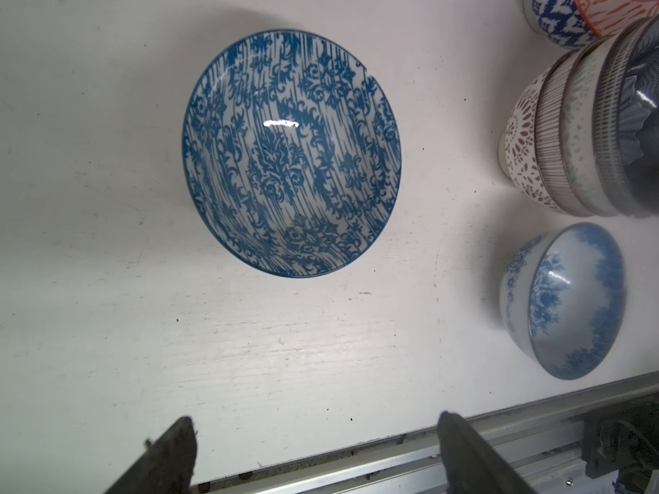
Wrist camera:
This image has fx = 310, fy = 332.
From the camera's viewpoint, the farther of the surface at 3,459 and the surface at 643,231 is the surface at 643,231.
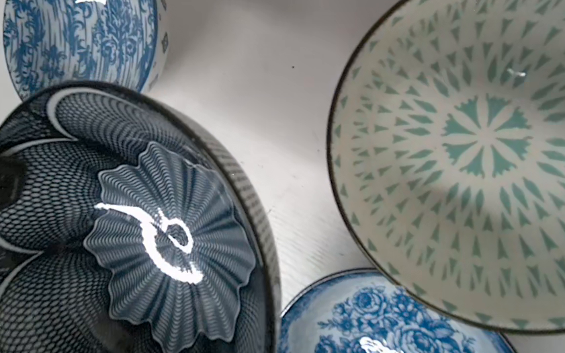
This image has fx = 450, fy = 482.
From the camera's viewpoint, the farther of the surface at 481,19 and the surface at 355,265 is the surface at 355,265.
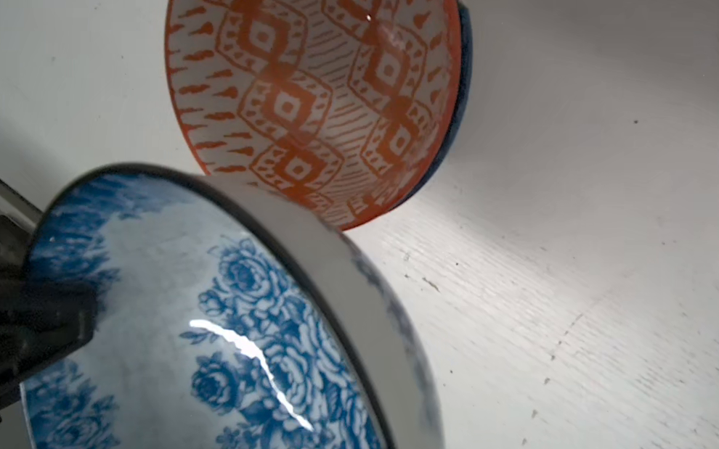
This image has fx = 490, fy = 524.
From the camera's viewpoint, the farther of the surface at 43,401 and the surface at 649,321 is the surface at 649,321.
